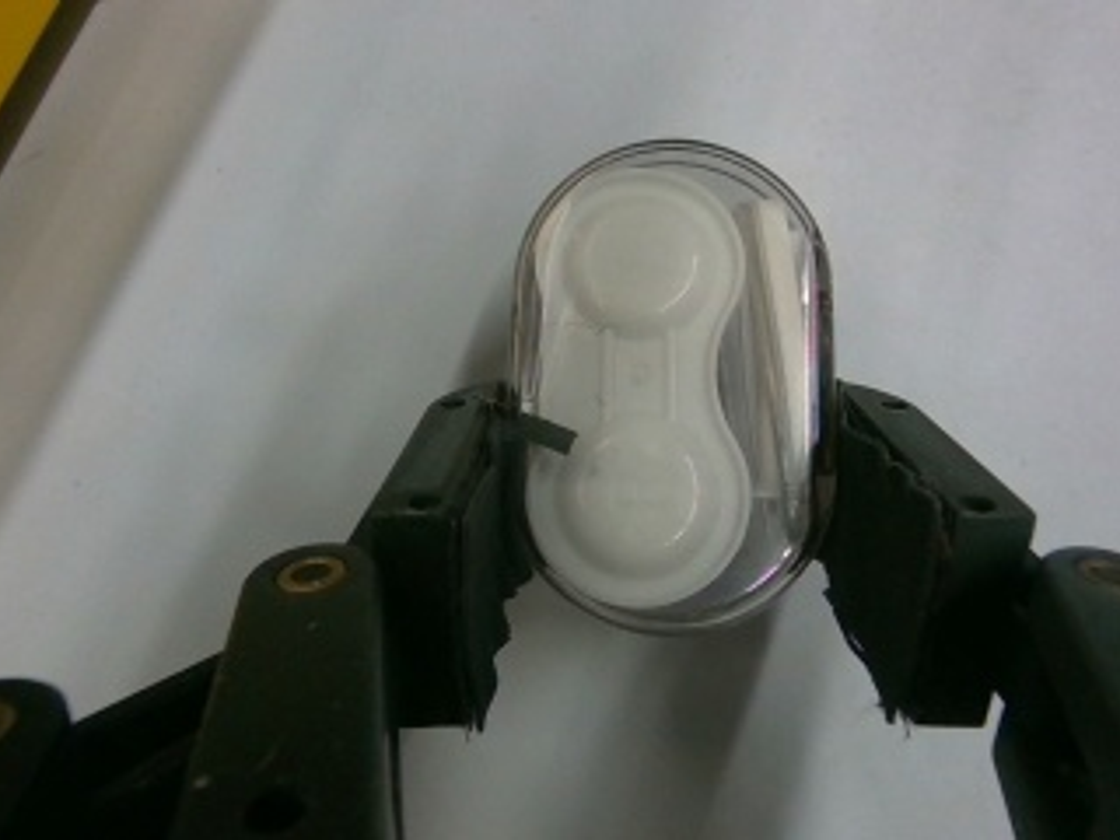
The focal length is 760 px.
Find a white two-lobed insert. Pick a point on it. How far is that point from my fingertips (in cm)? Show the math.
Where the fingertips would meet: at (664, 464), depth ≈ 11.2 cm
White two-lobed insert: at (638, 498), depth ≈ 8.4 cm
Ahead = object depth - fingertip depth = 8.4 - 11.2 = -2.8 cm
Right of the fingertips ≈ -0.5 cm
Down from the fingertips ≈ 0.2 cm
Straight-line distance = √(ahead² + right² + down²) = √((-2.8)² + (-0.5)² + 0.2²) = 2.9 cm
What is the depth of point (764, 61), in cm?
14.2
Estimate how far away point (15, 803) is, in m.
0.047
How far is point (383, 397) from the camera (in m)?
0.129
